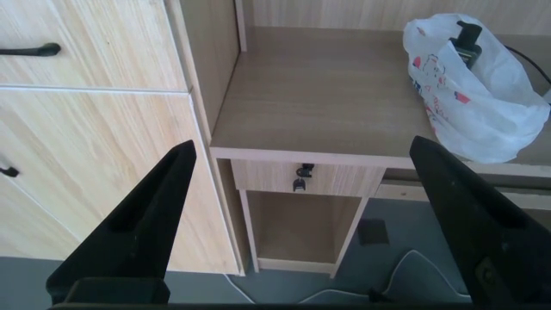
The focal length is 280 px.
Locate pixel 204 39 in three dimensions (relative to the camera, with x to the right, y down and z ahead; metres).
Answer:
(-0.107, -0.183, 0.419)

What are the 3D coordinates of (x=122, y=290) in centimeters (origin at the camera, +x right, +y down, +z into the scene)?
(-3.6, 3.0, 6.5)

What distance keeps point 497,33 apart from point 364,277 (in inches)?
33.65

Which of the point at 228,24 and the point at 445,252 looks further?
the point at 445,252

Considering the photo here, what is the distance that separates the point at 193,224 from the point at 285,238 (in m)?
0.393

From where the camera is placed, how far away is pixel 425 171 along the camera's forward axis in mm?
118

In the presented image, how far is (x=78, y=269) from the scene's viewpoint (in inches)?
2.73

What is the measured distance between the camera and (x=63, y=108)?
1.403 ft

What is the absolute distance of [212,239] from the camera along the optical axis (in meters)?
0.750

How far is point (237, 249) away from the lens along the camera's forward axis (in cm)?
80.7

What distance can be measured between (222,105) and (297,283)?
0.732 metres

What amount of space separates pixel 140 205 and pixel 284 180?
464 mm

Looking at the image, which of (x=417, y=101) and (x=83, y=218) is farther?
(x=83, y=218)

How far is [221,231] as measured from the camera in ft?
2.327

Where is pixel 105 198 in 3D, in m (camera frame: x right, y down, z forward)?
(-0.376, 0.082, 0.617)

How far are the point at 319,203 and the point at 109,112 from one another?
2.613ft

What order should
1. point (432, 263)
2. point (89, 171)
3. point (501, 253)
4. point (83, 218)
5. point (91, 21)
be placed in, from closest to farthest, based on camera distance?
point (501, 253) → point (91, 21) → point (89, 171) → point (83, 218) → point (432, 263)

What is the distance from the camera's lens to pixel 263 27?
0.750 metres

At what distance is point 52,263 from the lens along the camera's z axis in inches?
40.77

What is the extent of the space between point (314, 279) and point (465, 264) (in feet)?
3.303

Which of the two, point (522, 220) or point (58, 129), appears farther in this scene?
point (58, 129)

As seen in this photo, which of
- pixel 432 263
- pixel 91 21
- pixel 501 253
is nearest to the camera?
pixel 501 253

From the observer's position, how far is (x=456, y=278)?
1027 millimetres
